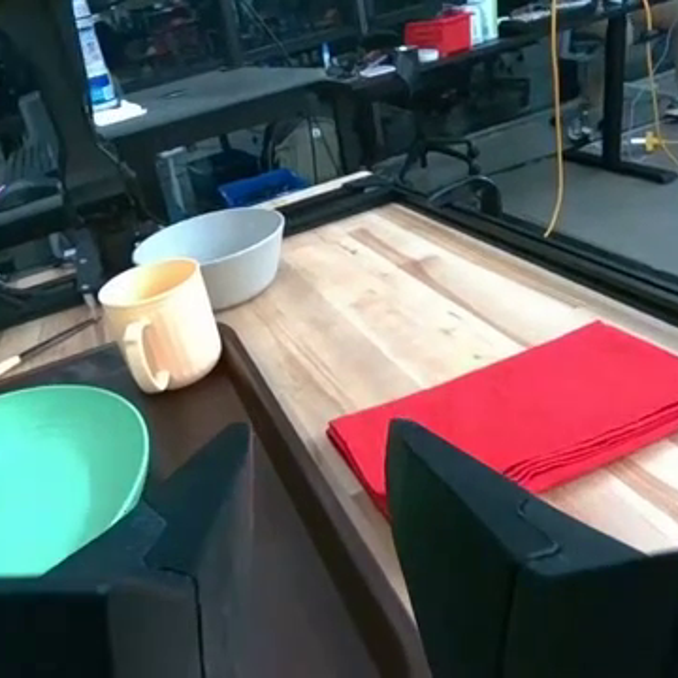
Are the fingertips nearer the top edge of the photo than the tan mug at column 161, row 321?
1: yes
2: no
2

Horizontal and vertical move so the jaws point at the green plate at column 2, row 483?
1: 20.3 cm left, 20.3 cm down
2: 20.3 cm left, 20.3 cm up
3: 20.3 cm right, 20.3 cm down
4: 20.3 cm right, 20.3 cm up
1

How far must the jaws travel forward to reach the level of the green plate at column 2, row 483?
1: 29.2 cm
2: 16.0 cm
1

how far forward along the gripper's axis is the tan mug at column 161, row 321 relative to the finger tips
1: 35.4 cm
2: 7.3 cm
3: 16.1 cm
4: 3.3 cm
1

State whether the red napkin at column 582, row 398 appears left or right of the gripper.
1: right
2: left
1

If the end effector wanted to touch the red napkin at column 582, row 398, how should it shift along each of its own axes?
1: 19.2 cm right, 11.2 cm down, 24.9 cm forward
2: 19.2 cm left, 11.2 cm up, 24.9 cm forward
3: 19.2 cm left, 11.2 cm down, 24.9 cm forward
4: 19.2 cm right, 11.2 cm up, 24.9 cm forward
1

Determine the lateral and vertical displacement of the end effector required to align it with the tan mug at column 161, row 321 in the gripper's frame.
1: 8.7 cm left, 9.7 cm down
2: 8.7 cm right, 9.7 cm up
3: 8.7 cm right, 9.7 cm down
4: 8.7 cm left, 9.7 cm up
1

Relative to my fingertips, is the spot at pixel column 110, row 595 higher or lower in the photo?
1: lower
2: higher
1

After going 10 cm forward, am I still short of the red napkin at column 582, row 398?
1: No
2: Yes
2

